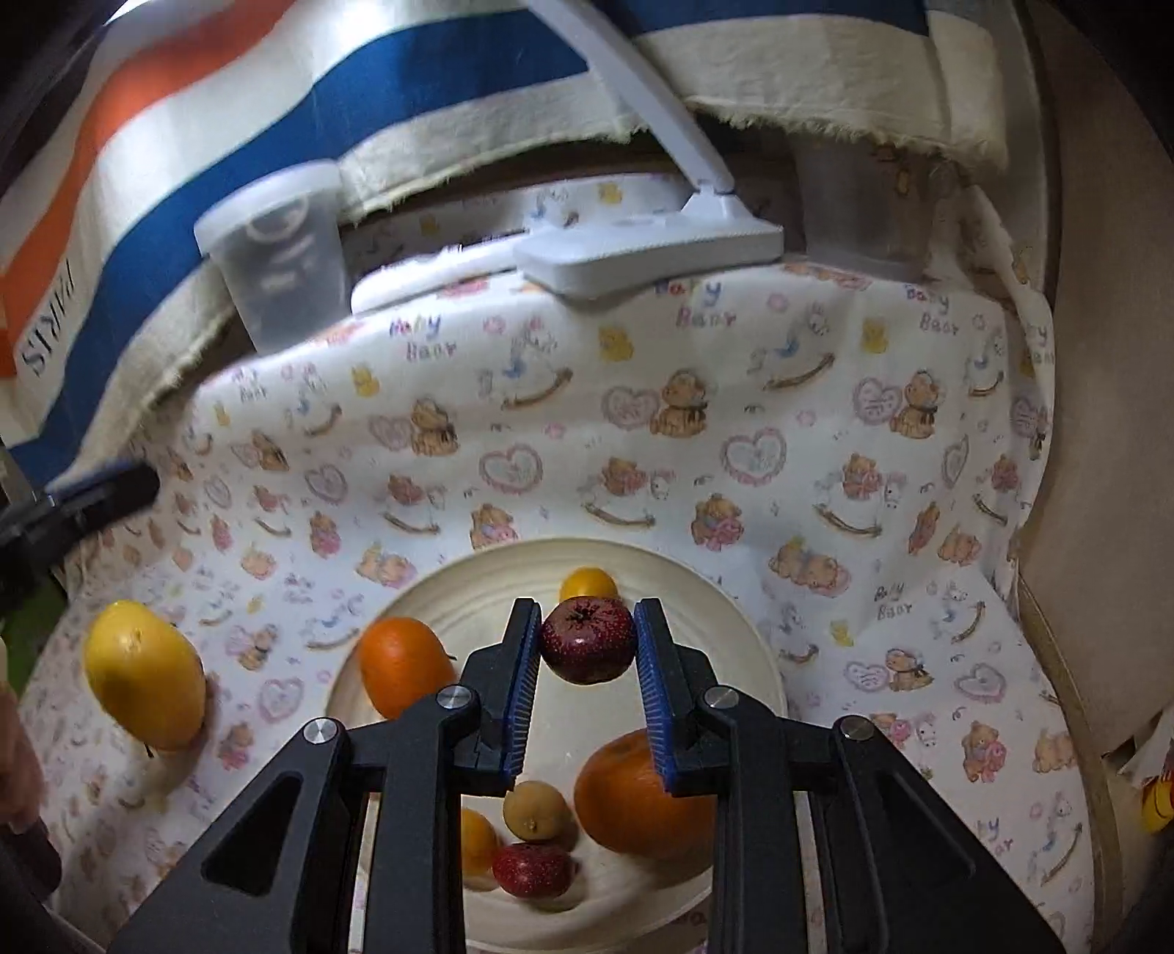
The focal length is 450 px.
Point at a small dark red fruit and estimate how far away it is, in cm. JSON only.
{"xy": [588, 641], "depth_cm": 10.9}
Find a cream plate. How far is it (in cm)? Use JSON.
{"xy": [727, 632], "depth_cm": 18.1}
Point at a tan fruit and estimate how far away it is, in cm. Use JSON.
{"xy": [534, 809], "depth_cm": 12.9}
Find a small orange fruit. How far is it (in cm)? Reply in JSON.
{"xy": [478, 841], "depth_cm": 12.1}
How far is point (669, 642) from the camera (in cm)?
10.0
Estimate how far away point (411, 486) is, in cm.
25.8
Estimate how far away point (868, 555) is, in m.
0.213
